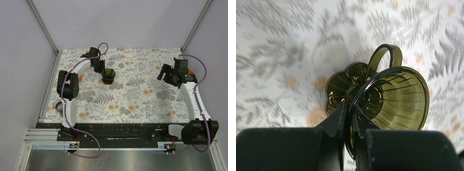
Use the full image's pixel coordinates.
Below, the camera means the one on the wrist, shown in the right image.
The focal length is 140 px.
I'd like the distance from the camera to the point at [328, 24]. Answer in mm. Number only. 165
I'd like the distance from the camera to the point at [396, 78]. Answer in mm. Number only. 153
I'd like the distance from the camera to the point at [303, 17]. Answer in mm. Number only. 154
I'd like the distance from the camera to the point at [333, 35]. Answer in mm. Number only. 172
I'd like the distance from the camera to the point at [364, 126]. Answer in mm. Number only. 82
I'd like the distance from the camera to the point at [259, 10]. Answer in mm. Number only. 138
